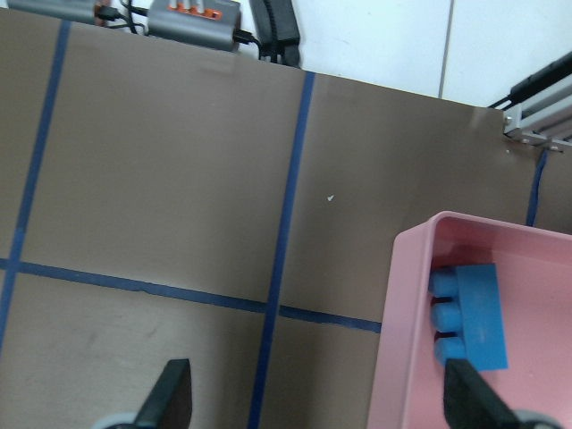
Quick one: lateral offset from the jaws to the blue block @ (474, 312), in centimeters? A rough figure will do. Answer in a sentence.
The lateral move that lines the hand up with the blue block @ (474, 312) is 15 centimeters to the right.

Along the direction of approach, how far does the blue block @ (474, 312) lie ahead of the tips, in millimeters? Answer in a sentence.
Only counting the approach direction, the blue block @ (474, 312) is forward of the fingertip plane by 208 millimeters.

